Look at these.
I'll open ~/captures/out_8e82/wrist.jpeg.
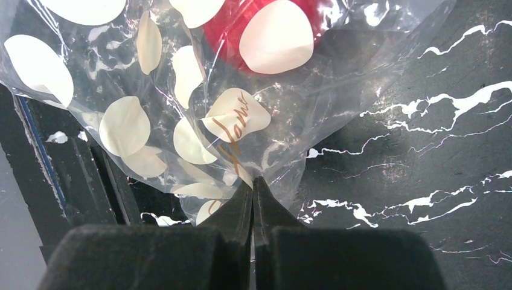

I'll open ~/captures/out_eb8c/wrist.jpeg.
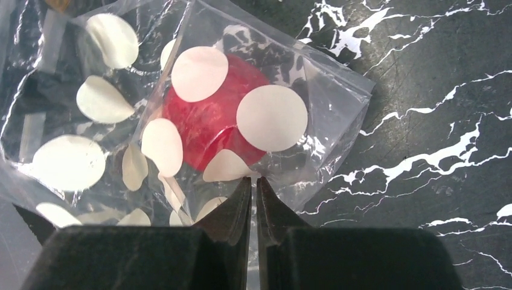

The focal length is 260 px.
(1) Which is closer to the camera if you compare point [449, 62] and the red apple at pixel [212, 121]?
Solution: red apple at pixel [212, 121]
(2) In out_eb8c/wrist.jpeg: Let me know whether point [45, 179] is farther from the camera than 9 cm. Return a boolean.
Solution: true
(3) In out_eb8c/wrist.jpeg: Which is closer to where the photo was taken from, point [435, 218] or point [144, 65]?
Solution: point [144, 65]
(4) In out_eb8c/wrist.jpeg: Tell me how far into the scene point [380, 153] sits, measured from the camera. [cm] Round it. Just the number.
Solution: 19
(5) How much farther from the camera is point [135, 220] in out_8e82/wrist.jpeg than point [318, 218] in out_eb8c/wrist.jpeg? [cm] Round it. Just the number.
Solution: 4
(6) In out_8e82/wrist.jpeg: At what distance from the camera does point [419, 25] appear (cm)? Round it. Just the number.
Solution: 16
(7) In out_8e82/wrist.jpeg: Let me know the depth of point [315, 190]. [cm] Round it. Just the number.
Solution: 20
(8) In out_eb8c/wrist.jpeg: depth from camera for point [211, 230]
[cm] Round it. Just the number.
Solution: 8
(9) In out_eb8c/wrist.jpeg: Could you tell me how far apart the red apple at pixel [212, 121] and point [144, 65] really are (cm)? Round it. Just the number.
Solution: 6
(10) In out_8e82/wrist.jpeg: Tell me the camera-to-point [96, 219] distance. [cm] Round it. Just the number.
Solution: 28
